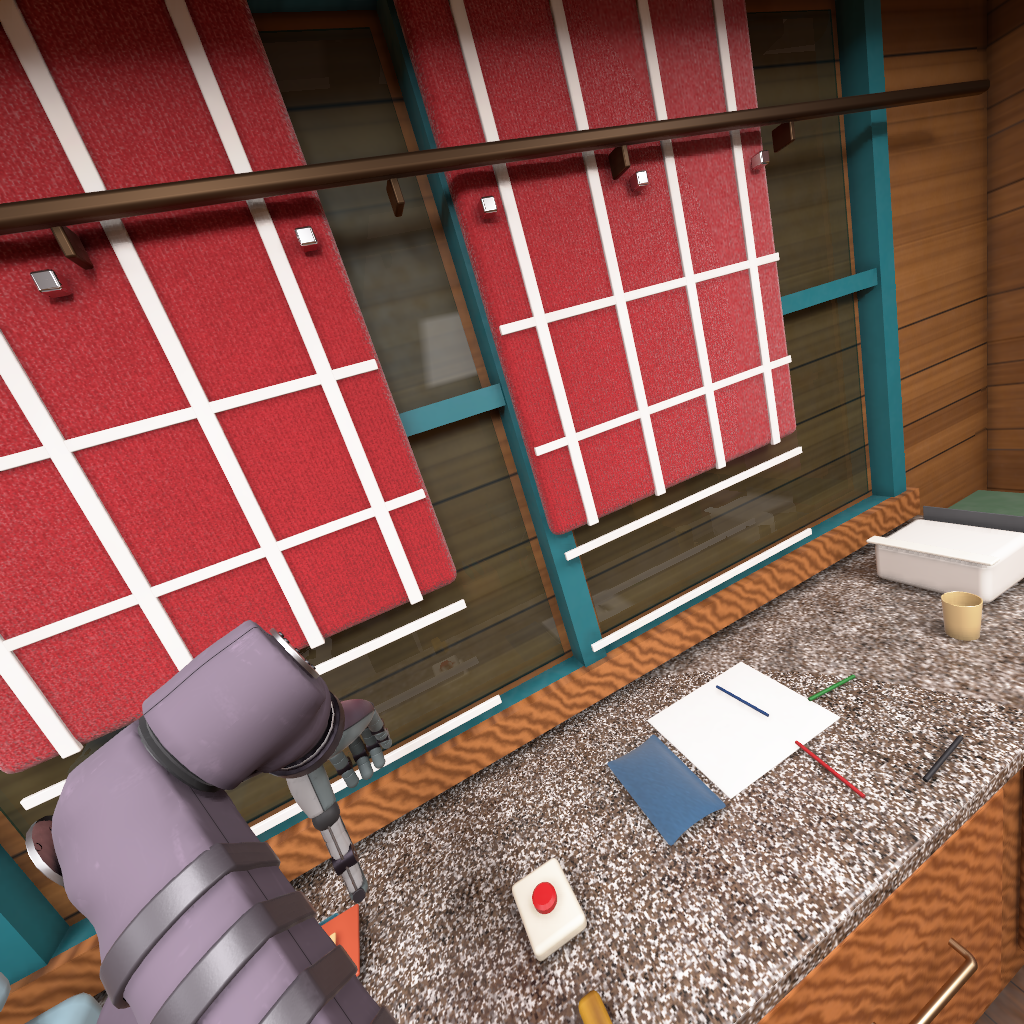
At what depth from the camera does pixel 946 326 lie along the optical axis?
1598 millimetres

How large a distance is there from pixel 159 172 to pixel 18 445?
1.592ft

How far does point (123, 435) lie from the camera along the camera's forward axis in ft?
2.295

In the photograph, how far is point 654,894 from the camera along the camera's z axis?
737 millimetres

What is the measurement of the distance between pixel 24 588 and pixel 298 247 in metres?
0.729

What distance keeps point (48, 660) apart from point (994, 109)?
10.123 ft

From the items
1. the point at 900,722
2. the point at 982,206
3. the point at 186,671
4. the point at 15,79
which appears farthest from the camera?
the point at 982,206

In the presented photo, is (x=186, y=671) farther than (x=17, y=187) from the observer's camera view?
No

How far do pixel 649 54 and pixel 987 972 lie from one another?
2.215 meters

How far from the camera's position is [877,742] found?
86.6 centimetres

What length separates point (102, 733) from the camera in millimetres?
759

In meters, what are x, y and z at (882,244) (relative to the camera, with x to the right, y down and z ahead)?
(1.155, -0.834, 1.314)

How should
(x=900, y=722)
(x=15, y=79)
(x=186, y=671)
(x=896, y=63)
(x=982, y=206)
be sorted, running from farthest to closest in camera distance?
(x=982, y=206) > (x=896, y=63) > (x=900, y=722) > (x=15, y=79) > (x=186, y=671)

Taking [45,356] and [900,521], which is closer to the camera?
[45,356]

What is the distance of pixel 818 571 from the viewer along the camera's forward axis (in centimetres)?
140.8

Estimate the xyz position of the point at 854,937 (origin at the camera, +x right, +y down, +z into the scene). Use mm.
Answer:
(594, 738, 730)

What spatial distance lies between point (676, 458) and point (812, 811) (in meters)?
0.782

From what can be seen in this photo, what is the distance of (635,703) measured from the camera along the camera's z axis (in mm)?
1154

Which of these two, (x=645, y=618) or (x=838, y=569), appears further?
(x=838, y=569)

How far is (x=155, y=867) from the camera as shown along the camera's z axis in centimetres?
19.1

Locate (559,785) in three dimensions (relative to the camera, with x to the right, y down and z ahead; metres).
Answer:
(0.112, 0.642, 0.989)

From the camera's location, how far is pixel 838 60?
123.6 cm

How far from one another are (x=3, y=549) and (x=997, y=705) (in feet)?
6.064
